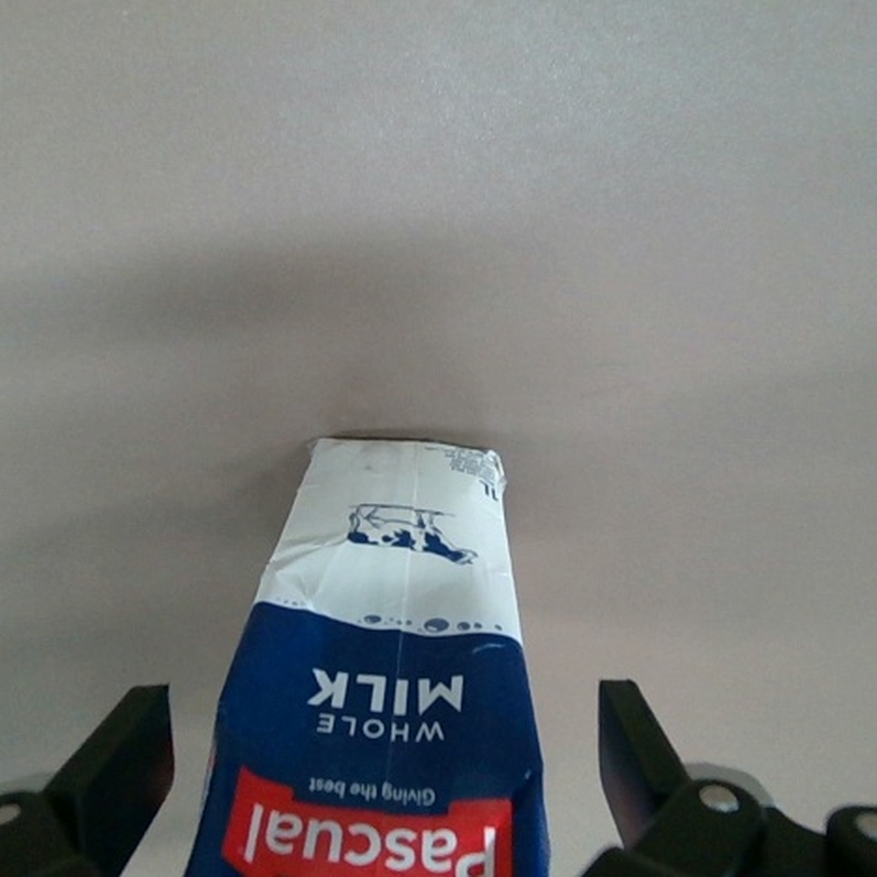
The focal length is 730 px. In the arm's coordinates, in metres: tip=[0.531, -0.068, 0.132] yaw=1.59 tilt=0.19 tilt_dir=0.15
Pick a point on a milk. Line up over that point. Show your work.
Milk: at (392, 673)
Spot straight below the gripper: (387, 667)
Gap right in the picture ≈ 0.002 m
Gap up in the picture ≈ -0.002 m
Picture right, in the arm's axes = (cos(yaw), sin(yaw)) = (cos(1.59), sin(1.59)) = (-0.019, 1.000)
Picture up, in the arm's axes = (-sin(yaw), cos(yaw)) = (-1.000, -0.019)
Move = gap right * picture right + gap up * picture up = 0.002 * (-0.019, 1.000) + (-0.002) * (-1.000, -0.019) = (0.002, 0.002) m
Target = tip + move = (0.531, -0.068) + (0.002, 0.002) = (0.533, -0.066) m
Length of the move = sqrt(0.002^2 + 0.002^2) = 0.003 m
Lined up to begin with (within 0.02 m)? 0.003 < 0.02, so yes
